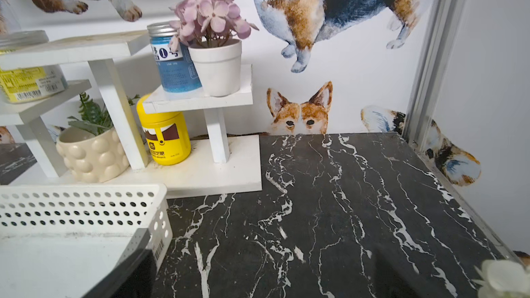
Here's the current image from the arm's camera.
> In the camera image, does the jar located at (178, 73) fail to be on the gripper's right?
yes
> If you cut the photo in half but wanted to keep the part of the basket located at (34, 242), which half would you keep, left or right?
left
> Suppose the cream plant pot located at (93, 156) moved straight down the image without any sideways drift. Would it end up in the left half of the frame?
yes
> Were the photo printed and hung upside down on a wall, which of the jar located at (178, 73) or the yellow bottle located at (164, 126) would be seen nearer the floor?
the jar
